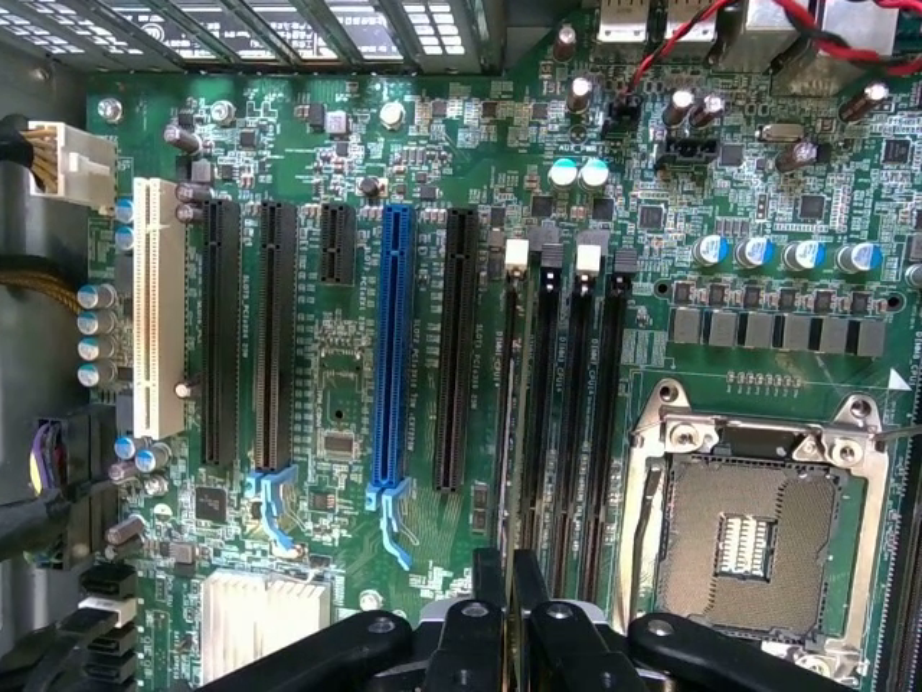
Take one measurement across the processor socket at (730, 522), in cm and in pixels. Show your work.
True size ≈ 7.9 cm
Endpoints: (622, 509), (880, 541)
Apparent size = √((880 − 622)² + (541 − 509)²) = 260 px
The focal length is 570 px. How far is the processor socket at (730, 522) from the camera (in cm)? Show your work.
Distance from the camera = focal length × true size / apparent size = 570 × 7.9 / 260 = 17.3 cm
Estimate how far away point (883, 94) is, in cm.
15.2
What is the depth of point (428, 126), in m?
0.182
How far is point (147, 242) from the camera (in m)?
0.185
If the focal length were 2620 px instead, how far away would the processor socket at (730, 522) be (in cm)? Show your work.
Distance from the camera = focal length × true size / apparent size = 2620 × 7.9 / 260 = 79.6 cm
